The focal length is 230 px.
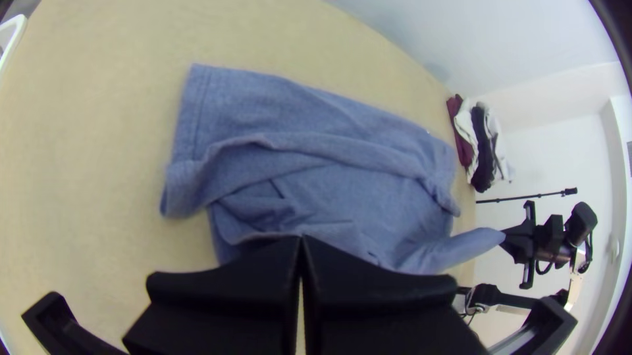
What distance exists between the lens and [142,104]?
0.17m

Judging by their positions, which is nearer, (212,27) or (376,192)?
(212,27)

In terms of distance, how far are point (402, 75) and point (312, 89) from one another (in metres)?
0.30

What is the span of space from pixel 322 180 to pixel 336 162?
3.1 cm

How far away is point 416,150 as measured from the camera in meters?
0.37

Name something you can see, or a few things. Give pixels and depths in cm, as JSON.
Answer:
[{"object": "shirt", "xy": [316, 157], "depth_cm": 25.0}]

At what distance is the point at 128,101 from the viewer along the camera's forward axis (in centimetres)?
16.0

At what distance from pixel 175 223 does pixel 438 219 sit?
0.48 meters

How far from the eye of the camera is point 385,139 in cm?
33.3

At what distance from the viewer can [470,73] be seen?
67.6 centimetres

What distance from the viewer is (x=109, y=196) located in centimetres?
14.6

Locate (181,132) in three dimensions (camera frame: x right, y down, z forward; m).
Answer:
(-0.108, -0.045, 0.184)

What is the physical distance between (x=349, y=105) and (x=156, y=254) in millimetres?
296

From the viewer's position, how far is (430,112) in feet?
1.61

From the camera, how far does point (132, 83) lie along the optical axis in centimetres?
16.2

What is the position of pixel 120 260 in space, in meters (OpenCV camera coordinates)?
(-0.157, 0.068, 0.144)

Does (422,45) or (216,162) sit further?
(422,45)
